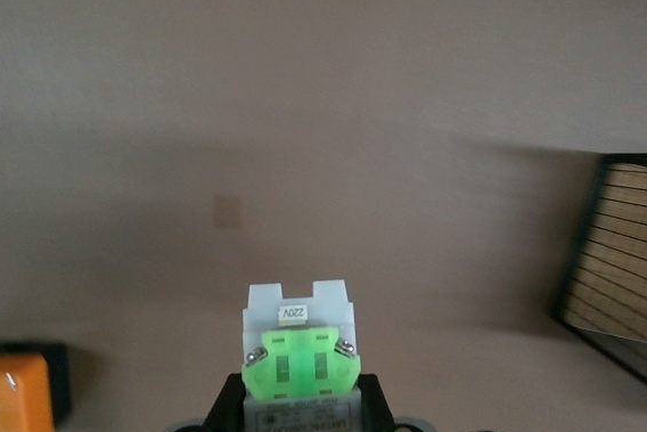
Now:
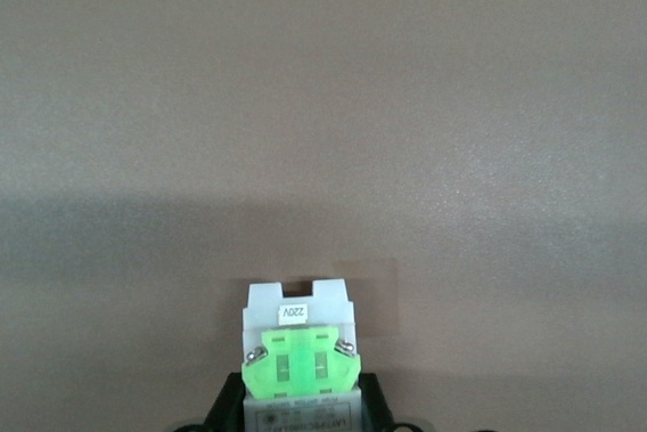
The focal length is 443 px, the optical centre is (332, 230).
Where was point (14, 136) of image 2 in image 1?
[77, 126]
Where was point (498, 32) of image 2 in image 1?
[292, 101]
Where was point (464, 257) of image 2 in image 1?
[270, 198]
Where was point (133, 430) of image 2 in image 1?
[124, 257]
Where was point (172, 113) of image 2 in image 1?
[146, 123]
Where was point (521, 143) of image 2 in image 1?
[298, 151]
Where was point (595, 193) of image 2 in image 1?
[330, 176]
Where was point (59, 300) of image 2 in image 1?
[94, 199]
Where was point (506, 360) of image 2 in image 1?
[286, 244]
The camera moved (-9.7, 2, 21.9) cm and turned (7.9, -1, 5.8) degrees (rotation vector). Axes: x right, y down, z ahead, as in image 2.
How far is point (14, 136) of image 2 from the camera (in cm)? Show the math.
Match in image 1: (77, 126)
Lens distortion: small
With the camera's turn undone = (77, 126) rotated by (-7.9, 1, -5.8) degrees = (86, 214)
Shift in y = 214 - 136 = 78 px
Pixels from centre = 214 - 230 = -16 px
Depth = (focal length * move down - pixels from centre * move ahead) / shift = (443 * 2 - (-16) * 21.9) / 78 = (886 - (-350.4)) / 78 = 1236.4 / 78 = 15.9 cm
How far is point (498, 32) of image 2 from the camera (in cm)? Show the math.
Match in image 1: (292, 101)
Lens distortion: small
With the camera's turn undone = (292, 101) rotated by (-7.9, 1, -5.8) degrees = (291, 169)
Shift in x = 291 - 498 = -207 px
Pixels from centre = 291 - 332 = -41 px
Depth = (focal length * move right - pixels from centre * move ahead) / shift = (443 * (-9.7) - (-41) * 21.9) / (-207) = (-4297.1 - (-897.9)) / (-207) = -3399.2 / (-207) = 16.4 cm
